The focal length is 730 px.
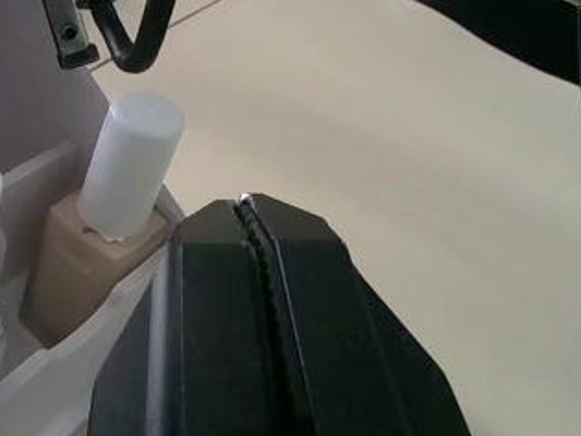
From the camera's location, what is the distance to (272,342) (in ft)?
0.226

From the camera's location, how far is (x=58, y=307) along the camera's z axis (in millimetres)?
253

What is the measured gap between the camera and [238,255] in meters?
0.076

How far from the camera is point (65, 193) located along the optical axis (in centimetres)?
25.7

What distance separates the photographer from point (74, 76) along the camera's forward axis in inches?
9.43

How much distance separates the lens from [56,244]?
0.777 ft

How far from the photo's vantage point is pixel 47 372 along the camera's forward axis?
0.207 meters

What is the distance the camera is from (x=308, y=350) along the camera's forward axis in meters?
0.067

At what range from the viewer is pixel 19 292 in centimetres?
26.3

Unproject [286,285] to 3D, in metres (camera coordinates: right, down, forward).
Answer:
(-0.001, 0.006, 0.072)
